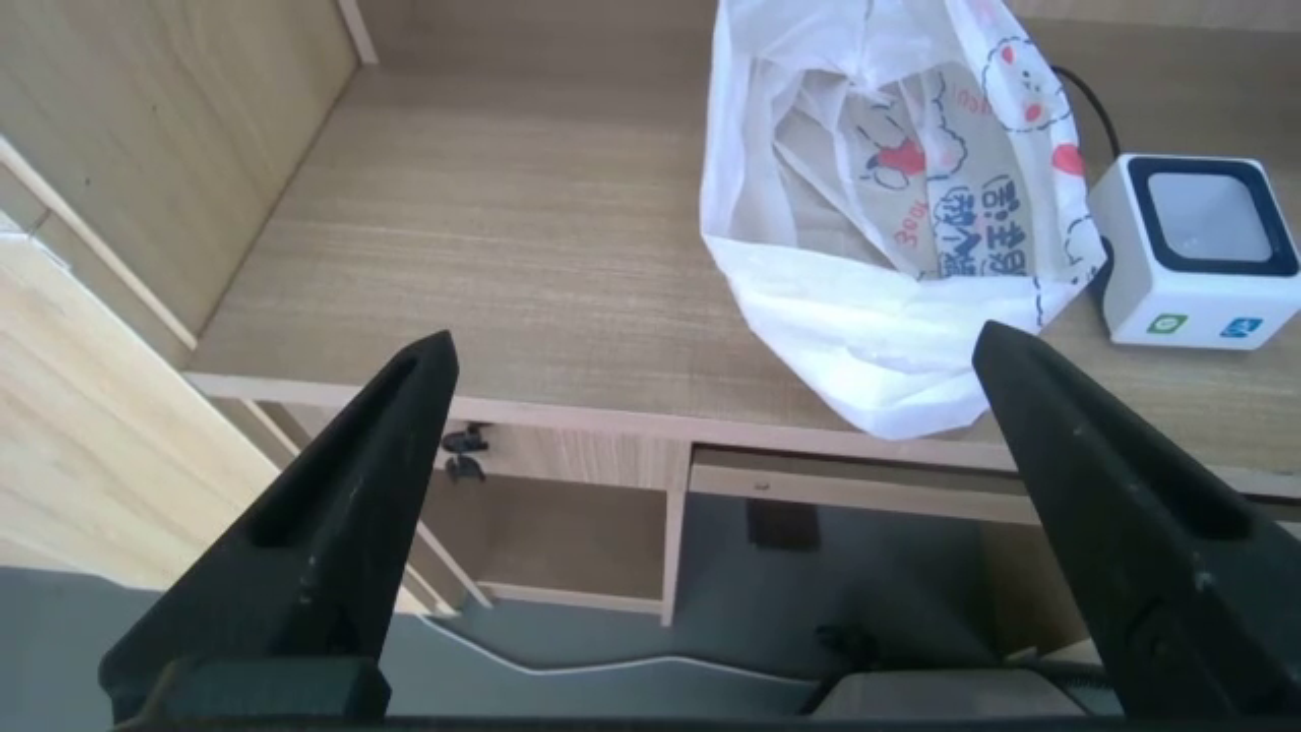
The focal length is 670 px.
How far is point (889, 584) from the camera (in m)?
1.06
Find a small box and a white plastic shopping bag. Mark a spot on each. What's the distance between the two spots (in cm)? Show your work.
Small box: at (1204, 285), depth ~ 39.6 cm
White plastic shopping bag: at (897, 224), depth ~ 49.1 cm
Gap across the image ~ 15.9 cm
Depth gap = 49.1 - 39.6 = 9.5 cm
Distance = sqrt(gap across the image**2 + depth gap**2) = sqrt(15.9**2 + 9.5**2) = 18.5 cm
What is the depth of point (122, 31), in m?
0.36
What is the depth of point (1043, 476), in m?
0.11
